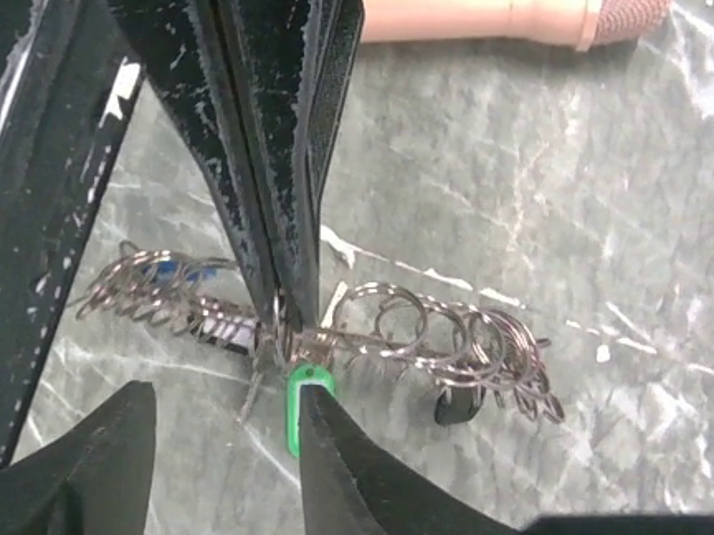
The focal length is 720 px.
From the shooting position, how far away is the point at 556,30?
12.79 inches

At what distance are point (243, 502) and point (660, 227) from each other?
233 millimetres

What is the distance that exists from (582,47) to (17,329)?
0.30m

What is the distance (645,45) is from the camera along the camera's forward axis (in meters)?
0.35

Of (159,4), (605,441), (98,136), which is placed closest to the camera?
(159,4)

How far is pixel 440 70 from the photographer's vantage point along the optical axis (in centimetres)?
35.8

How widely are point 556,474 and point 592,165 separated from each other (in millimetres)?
143

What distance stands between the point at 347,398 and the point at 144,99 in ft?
0.60

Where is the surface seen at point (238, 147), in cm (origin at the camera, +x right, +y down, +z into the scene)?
(-2.2, -2.2, 13.4)

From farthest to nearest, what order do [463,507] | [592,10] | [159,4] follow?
1. [592,10]
2. [159,4]
3. [463,507]

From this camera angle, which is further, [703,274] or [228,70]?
[703,274]

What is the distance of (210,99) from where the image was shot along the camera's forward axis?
4.99 inches

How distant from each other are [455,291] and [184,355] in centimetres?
13.7

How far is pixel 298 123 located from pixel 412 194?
22.6 cm

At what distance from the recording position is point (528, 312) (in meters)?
0.35

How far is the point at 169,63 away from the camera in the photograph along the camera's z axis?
123 mm

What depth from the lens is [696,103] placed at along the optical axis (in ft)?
1.15

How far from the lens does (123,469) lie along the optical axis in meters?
0.11

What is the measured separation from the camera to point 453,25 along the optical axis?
334 millimetres

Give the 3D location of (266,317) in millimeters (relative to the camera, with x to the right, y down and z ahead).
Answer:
(-20, 11, 156)

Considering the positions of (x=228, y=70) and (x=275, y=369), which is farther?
(x=275, y=369)

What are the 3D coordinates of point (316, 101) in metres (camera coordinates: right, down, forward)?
(-0.010, -0.038, 0.167)

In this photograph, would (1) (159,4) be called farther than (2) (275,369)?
No
